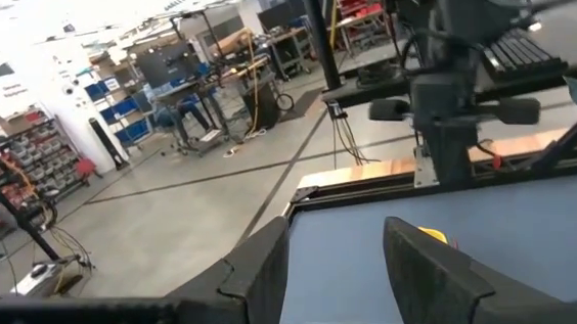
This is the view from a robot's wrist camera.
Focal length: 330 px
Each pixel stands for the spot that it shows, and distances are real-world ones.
The distance from the point at (245, 199) to the point at (37, 134) is 4.3 meters.
From the camera's viewpoint, the farther of the point at (85, 251) and the point at (43, 34) is the point at (43, 34).
Going straight from the point at (266, 121) to the point at (229, 189) covers 1.7 meters.
Looking through the camera, the point at (245, 199) is about 3.0 meters away.
Ranking the point at (453, 33) and the point at (229, 189) by depth, the farther comes out as the point at (229, 189).
